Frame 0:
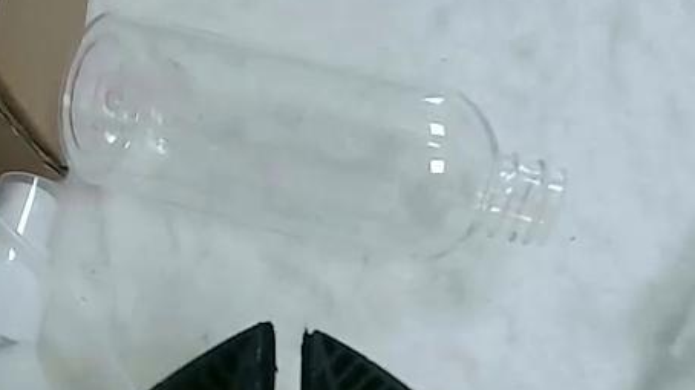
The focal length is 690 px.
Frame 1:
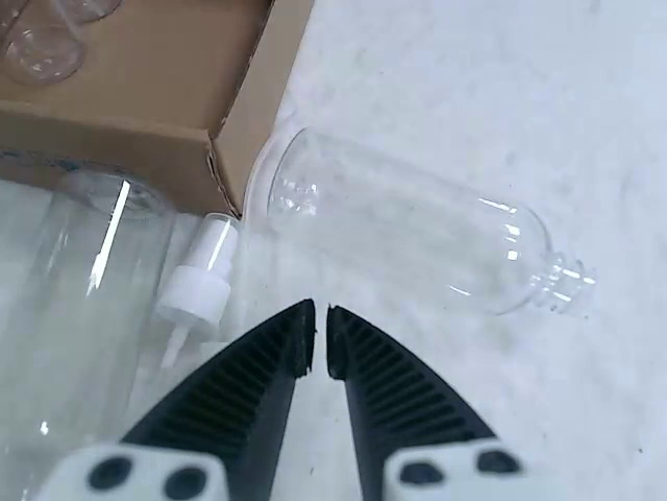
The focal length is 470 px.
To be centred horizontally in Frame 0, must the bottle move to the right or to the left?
right
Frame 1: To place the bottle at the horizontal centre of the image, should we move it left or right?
left
